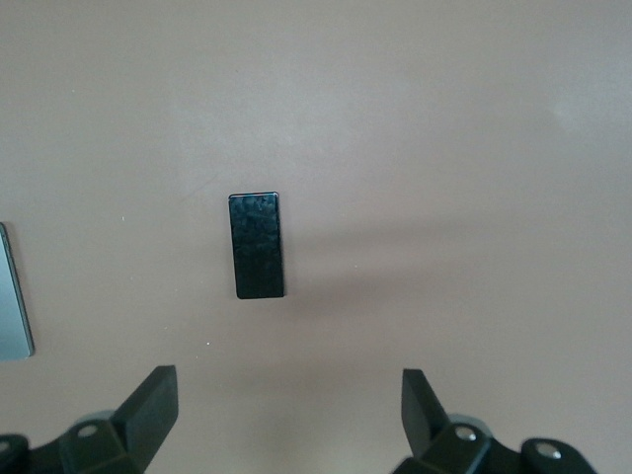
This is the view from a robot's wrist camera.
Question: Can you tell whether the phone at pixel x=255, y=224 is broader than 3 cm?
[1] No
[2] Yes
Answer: [2] Yes

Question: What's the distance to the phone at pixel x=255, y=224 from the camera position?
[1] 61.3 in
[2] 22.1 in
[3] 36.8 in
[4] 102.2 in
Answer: [2] 22.1 in

